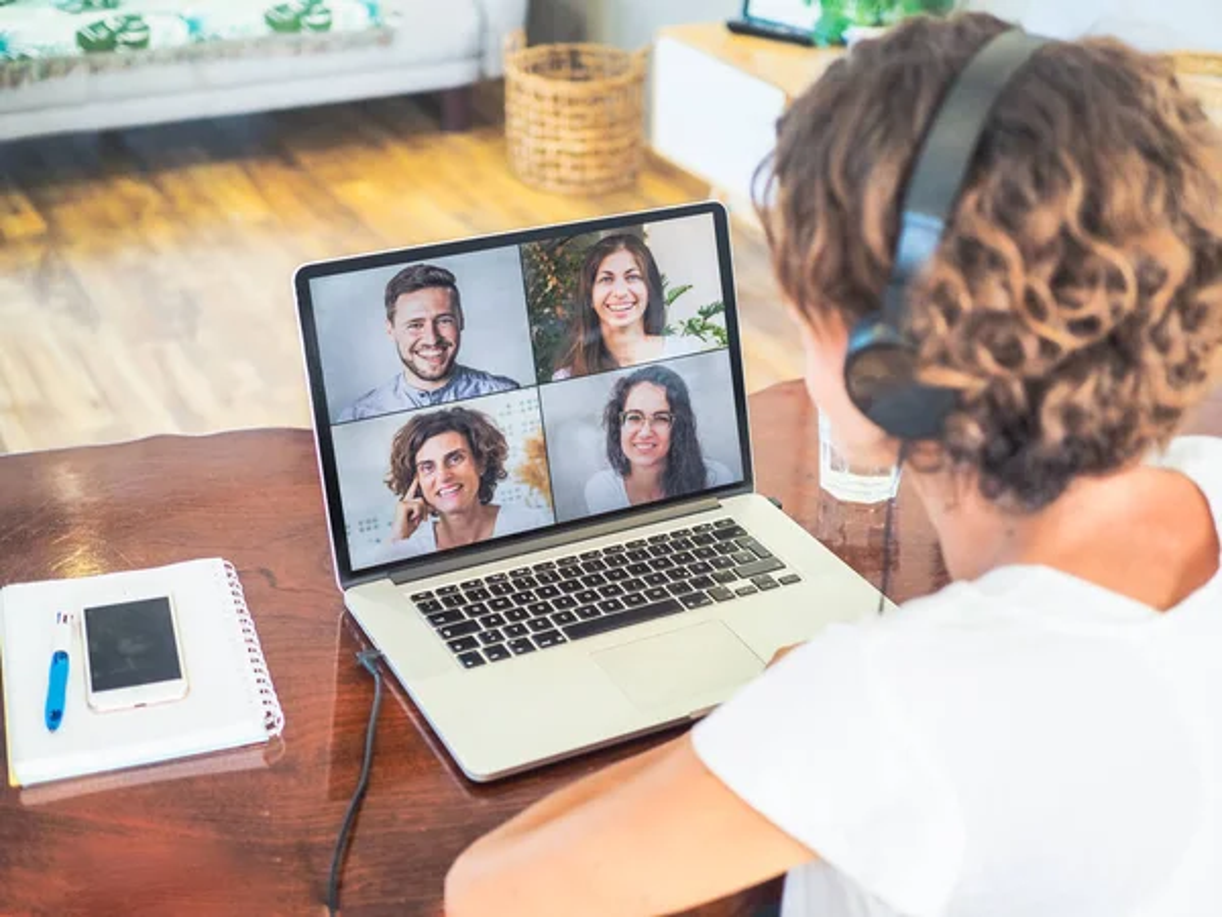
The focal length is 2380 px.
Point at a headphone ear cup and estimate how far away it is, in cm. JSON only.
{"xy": [893, 384], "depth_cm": 128.9}
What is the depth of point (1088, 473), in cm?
130.5
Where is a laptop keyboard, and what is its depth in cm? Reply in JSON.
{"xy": [599, 589], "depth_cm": 164.9}
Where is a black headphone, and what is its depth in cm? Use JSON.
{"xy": [919, 245], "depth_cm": 122.9}
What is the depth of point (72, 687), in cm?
152.2
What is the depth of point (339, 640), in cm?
161.3
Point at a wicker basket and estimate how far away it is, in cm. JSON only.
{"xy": [575, 115], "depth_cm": 425.7}
